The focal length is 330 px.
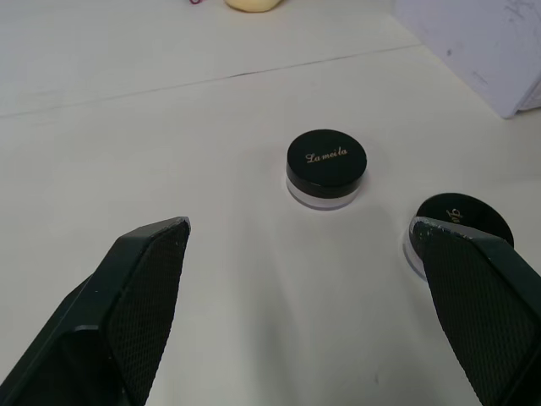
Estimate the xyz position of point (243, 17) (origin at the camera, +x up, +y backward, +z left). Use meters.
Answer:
(0.224, -0.402, 0.031)

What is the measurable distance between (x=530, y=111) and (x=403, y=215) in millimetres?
172

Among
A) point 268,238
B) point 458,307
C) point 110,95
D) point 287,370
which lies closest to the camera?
point 458,307

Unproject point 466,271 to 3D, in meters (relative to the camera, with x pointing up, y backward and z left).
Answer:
(-0.016, -0.076, -0.045)

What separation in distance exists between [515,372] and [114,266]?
79 mm

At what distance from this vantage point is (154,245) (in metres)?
0.07

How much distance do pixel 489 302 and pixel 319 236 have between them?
140 mm

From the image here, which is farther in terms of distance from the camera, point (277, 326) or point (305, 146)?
point (305, 146)

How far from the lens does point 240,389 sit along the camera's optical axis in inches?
6.11

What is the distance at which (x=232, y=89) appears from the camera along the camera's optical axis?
30.9 cm

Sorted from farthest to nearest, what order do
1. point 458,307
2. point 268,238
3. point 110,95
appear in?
point 110,95 → point 268,238 → point 458,307

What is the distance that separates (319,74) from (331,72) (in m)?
0.01

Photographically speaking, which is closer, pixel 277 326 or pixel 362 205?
pixel 277 326

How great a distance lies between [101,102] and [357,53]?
25.8 centimetres

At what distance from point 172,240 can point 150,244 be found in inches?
0.53

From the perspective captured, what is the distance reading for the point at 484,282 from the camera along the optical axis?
0.07 meters

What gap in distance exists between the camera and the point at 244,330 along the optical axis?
17.3 centimetres

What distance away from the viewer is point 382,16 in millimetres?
392

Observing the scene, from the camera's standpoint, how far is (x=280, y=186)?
0.764ft

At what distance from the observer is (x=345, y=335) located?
169 mm

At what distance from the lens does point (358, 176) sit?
0.21 m

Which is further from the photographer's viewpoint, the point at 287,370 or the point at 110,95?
the point at 110,95

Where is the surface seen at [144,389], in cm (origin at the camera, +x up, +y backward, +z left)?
(-4.0, -7.0, 2.6)
